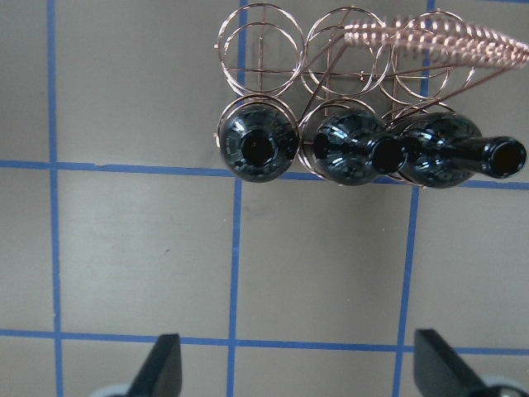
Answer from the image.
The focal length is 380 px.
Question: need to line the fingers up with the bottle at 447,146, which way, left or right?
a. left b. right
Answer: b

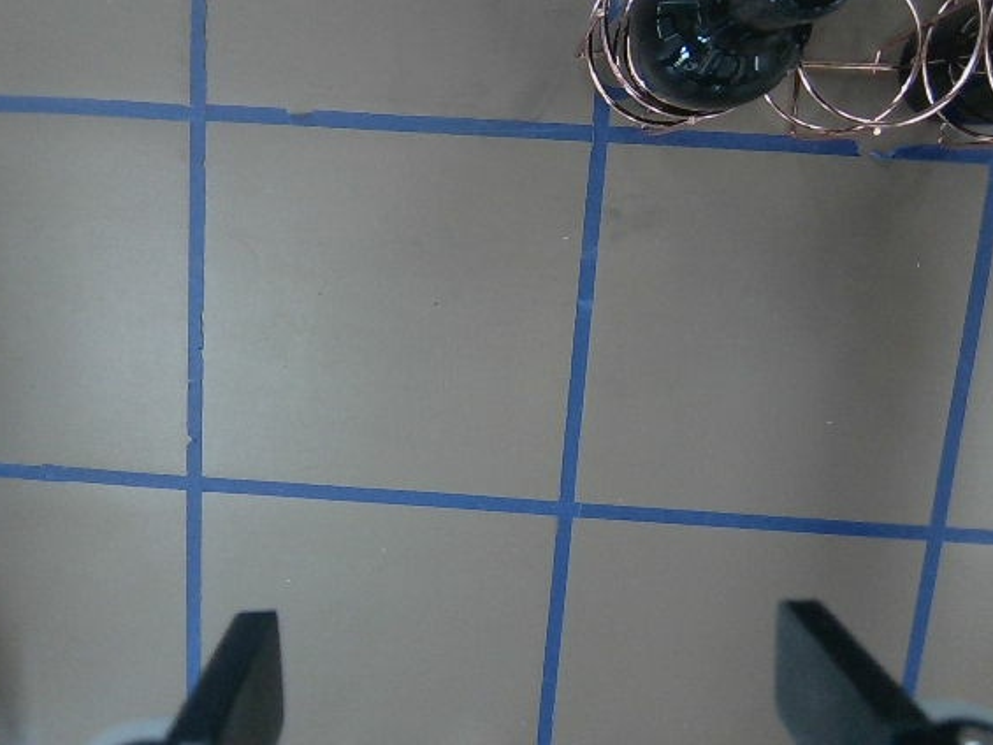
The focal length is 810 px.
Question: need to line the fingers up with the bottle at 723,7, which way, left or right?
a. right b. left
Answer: a

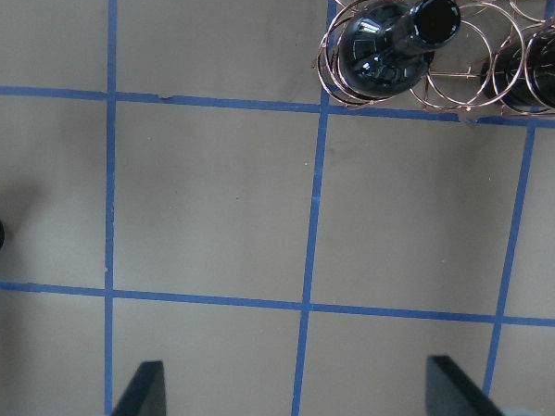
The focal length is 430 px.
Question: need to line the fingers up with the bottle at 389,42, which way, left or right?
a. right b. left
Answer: a

